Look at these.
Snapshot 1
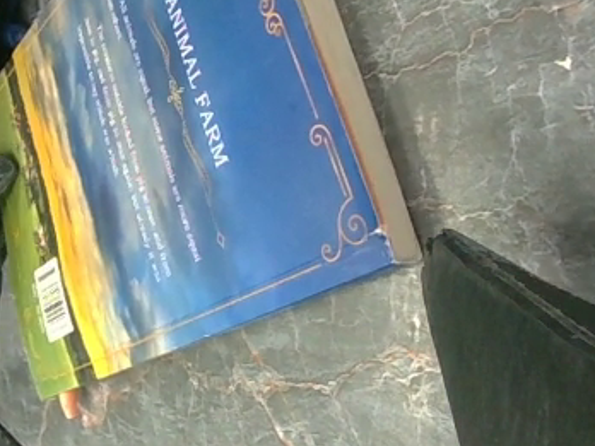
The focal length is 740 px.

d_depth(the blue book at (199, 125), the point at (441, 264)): 78 millimeters
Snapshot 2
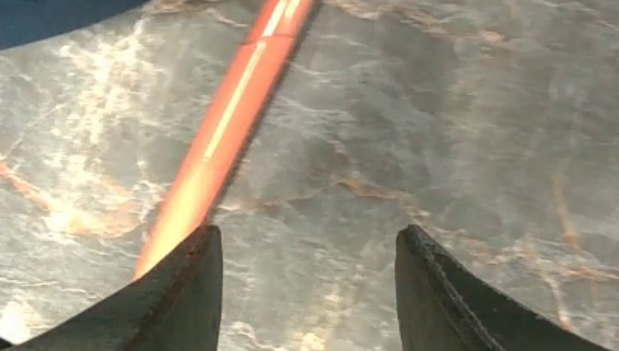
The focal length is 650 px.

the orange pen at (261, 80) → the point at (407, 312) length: 72 millimeters
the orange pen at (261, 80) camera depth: 166 millimeters
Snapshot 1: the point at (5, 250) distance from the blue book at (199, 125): 156 millimeters
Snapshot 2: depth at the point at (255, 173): 175 millimeters
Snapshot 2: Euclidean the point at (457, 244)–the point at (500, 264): 13 millimeters
